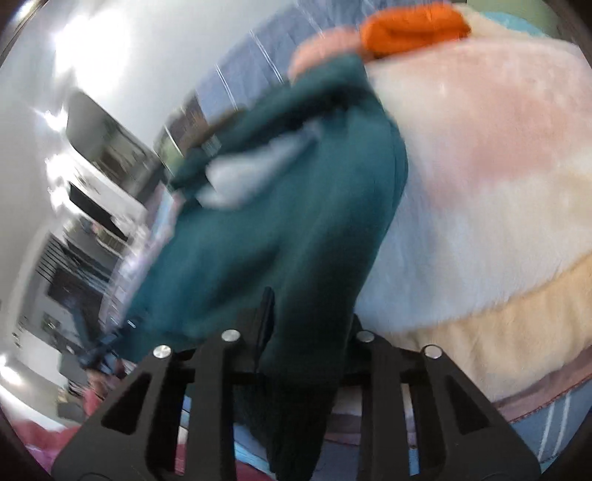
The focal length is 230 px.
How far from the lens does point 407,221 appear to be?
0.145 m

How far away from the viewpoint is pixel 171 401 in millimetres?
50

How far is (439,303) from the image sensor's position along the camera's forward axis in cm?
10.6

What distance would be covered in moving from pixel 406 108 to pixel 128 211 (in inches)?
147.97

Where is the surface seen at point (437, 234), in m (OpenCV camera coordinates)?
(0.091, -0.003, 0.126)

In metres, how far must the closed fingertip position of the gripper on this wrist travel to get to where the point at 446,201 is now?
0.120

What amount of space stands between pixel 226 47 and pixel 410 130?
1.424 meters

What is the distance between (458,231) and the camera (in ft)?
0.381

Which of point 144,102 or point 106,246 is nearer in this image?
point 144,102

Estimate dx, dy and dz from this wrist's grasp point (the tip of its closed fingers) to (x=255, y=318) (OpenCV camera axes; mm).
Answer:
(-18, -3, -39)

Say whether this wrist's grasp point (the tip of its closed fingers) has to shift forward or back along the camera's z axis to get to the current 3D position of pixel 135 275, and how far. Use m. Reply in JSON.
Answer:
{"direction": "forward", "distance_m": 0.612}

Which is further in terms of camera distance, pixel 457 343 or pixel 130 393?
pixel 457 343

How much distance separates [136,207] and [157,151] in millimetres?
1776

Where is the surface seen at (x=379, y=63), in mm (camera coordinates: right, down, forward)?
(161, -336, 322)

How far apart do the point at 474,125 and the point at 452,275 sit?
0.450 feet

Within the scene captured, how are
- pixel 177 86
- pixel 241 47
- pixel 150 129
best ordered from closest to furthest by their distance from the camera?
pixel 241 47 → pixel 177 86 → pixel 150 129

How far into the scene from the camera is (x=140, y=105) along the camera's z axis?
4.444ft

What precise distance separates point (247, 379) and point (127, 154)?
4.328 meters

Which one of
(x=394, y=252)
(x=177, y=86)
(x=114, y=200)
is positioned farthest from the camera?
(x=114, y=200)

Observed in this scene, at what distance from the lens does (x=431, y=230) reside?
13.0 cm

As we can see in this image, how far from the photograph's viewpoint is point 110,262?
306.9 cm

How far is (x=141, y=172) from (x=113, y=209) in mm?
858

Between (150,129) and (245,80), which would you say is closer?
(245,80)

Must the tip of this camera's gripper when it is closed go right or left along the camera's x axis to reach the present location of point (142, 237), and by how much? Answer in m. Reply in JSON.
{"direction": "left", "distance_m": 0.763}

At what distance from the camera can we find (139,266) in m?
0.764

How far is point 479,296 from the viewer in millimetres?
91

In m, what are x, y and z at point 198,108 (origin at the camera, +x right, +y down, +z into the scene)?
(-0.635, -0.846, 1.211)
